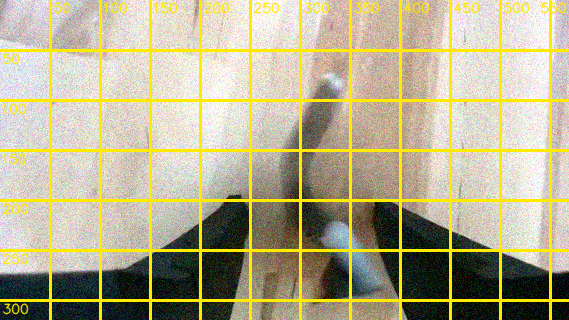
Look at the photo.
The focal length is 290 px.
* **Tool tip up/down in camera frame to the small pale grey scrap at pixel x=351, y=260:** down
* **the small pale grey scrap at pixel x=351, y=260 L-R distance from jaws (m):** 0.013 to the right
